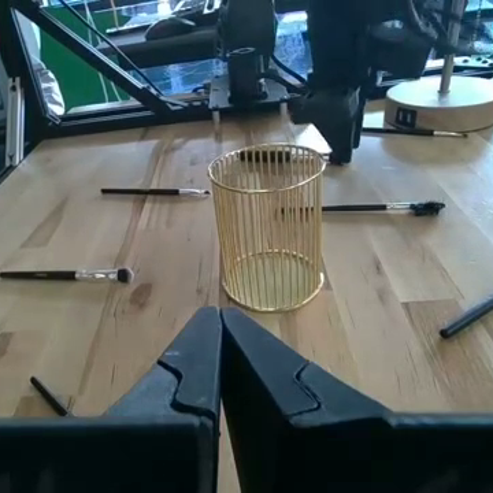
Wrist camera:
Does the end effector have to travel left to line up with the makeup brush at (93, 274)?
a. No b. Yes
b
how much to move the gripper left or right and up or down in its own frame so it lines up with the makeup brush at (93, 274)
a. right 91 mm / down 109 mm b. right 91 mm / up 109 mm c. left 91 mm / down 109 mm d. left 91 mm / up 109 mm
c
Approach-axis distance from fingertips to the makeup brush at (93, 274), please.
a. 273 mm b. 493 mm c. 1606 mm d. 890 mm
a
